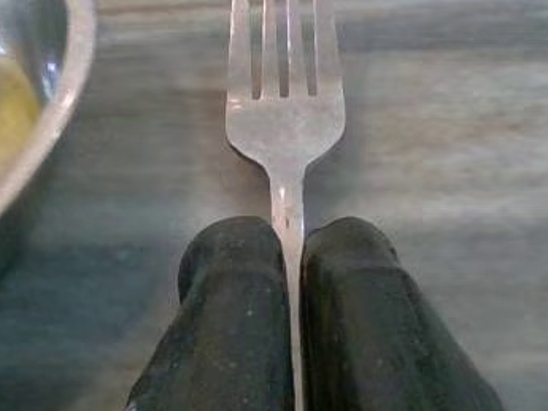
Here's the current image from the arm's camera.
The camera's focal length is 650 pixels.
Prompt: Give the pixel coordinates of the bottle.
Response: I'd need a view that shows the bottle, and this one doesn't.

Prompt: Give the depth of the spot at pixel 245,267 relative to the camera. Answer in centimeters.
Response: Looks like 8.6 centimetres.

